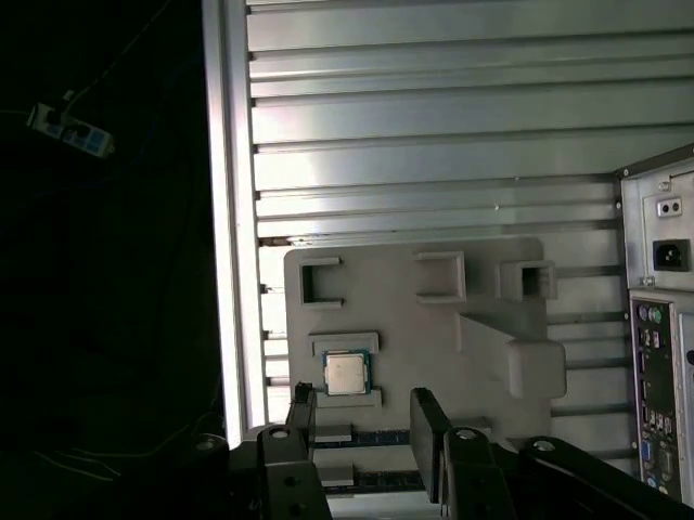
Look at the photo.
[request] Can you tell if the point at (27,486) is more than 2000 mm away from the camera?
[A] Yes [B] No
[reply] B
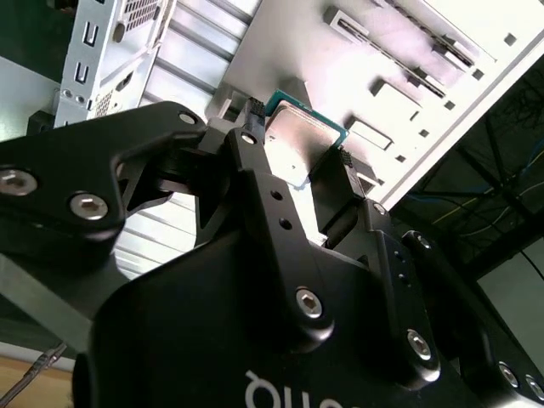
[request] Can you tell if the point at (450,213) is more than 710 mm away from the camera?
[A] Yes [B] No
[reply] A
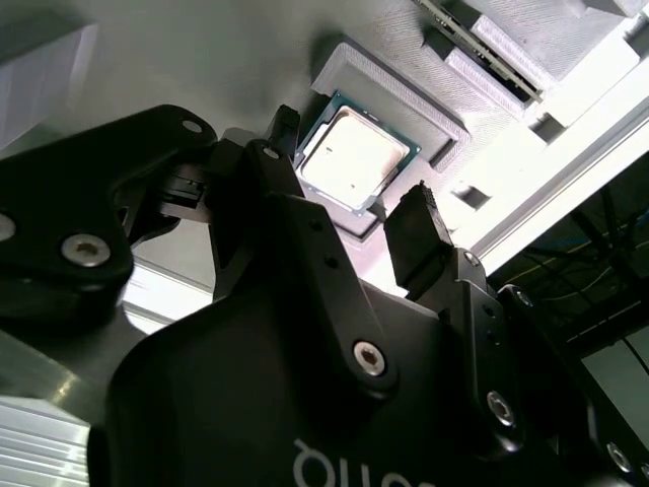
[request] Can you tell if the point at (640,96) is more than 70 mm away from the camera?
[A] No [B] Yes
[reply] B
